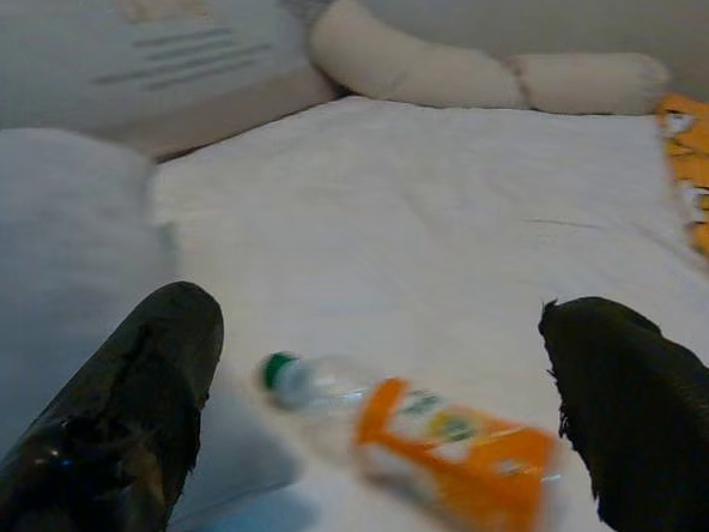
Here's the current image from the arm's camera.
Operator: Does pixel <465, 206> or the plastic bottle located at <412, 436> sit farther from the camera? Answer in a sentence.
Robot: Between pixel <465, 206> and the plastic bottle located at <412, 436>, the more distant from the lens is pixel <465, 206>.
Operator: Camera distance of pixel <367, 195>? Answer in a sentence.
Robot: The camera's distance to pixel <367, 195> comes out to 0.637 m.
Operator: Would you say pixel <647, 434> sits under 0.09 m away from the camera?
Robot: Yes.
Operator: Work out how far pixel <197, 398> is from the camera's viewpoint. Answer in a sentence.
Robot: Along the camera's viewing axis, pixel <197, 398> is 0.080 m out.
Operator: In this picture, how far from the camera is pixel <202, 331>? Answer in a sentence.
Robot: The depth at pixel <202, 331> is 0.090 m.
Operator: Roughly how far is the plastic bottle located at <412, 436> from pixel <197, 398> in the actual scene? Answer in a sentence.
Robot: The estimated distance from pixel <197, 398> to the plastic bottle located at <412, 436> is 0.192 m.
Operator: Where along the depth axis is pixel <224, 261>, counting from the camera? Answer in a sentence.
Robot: From the lens, pixel <224, 261> is about 0.500 m away.
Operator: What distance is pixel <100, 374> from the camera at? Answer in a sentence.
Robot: The range from the camera to pixel <100, 374> is 0.066 m.
